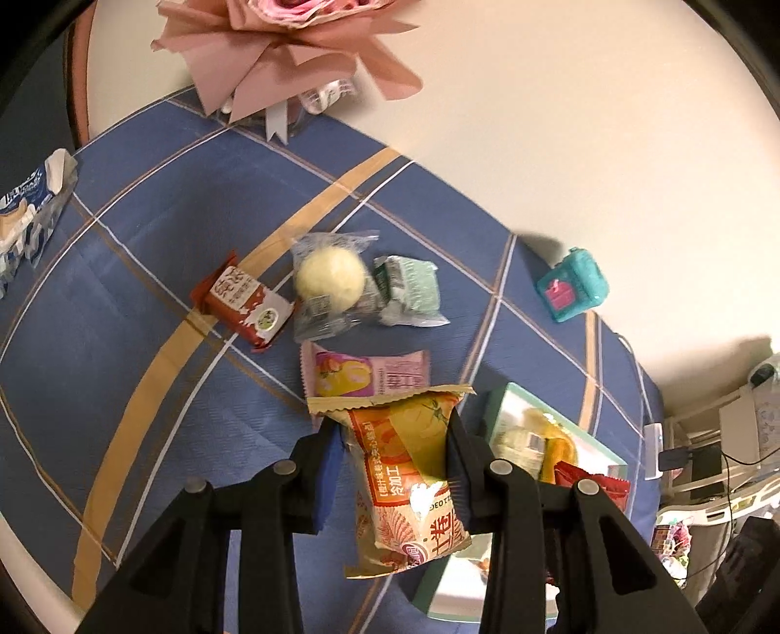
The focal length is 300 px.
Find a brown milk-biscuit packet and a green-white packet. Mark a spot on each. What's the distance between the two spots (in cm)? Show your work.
Brown milk-biscuit packet: at (407, 525), depth ≈ 9.3 cm
Green-white packet: at (407, 283), depth ≈ 27.0 cm
Difference in the image plane ≈ 11.7 cm
Depth difference = 27.0 - 9.3 = 17.7 cm
Straight-line distance = √(difference in the image plane² + depth difference²) = √(11.7² + 17.7²) = 21.2 cm
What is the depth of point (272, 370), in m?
0.218
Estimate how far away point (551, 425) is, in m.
0.273
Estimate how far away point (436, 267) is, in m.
0.326
